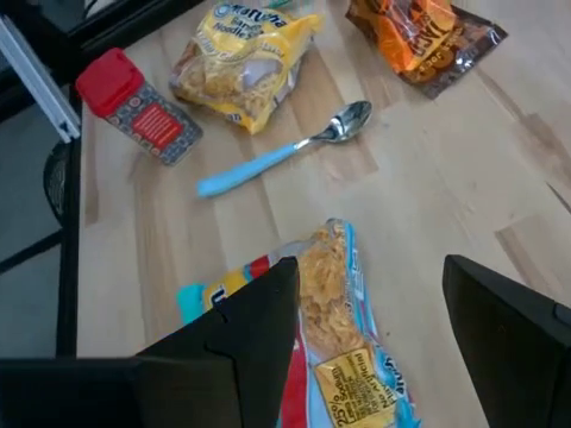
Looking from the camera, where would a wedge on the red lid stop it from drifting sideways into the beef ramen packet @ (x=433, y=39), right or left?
right
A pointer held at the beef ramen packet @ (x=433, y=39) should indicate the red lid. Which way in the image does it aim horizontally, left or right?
left
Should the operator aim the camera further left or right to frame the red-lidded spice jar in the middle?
left
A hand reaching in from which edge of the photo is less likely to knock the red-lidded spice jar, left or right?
right
